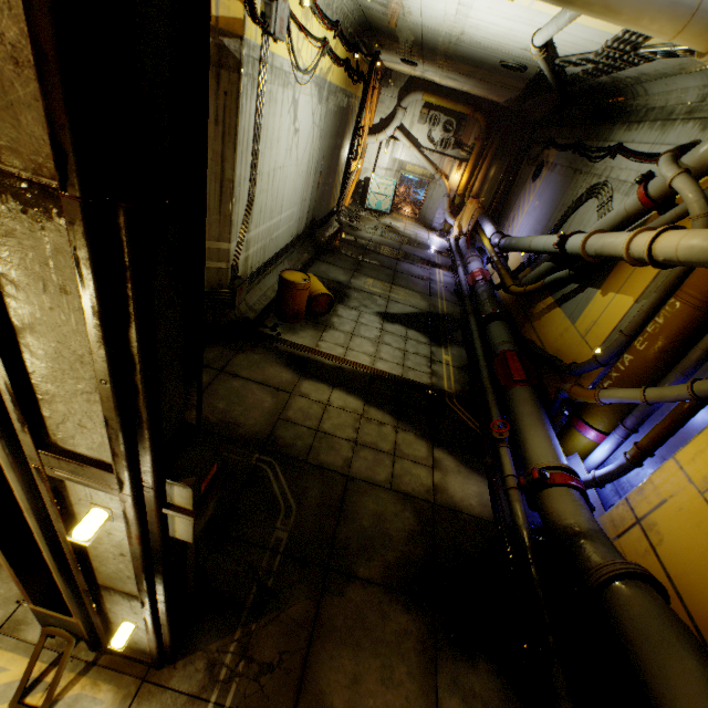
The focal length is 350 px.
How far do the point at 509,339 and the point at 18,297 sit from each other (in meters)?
10.5

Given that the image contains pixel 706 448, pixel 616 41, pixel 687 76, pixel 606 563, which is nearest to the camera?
pixel 606 563

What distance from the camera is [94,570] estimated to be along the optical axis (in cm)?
262

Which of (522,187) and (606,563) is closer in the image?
(606,563)

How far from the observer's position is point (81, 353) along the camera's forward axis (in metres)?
1.45

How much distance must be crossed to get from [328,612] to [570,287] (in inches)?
376

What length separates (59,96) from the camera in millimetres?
898

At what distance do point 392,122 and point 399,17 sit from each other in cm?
1173

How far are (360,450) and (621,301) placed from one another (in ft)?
20.7

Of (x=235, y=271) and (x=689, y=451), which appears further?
(x=235, y=271)

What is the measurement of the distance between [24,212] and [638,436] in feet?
28.1

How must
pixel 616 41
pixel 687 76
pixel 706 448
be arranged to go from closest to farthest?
pixel 706 448, pixel 616 41, pixel 687 76

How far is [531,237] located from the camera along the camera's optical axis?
405 inches

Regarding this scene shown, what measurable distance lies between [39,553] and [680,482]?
7.56 m

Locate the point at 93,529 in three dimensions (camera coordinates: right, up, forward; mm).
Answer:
(-1479, -995, 2010)

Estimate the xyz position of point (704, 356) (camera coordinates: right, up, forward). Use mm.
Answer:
(5393, -43, 5453)

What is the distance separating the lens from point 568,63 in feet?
27.0

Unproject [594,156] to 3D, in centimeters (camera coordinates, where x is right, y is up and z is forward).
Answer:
(711, 584, 1046)

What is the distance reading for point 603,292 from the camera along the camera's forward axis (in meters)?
8.14

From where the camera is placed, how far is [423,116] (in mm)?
20078

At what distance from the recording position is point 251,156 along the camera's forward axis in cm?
700

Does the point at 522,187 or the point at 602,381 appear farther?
the point at 522,187

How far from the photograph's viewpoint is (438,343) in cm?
1052
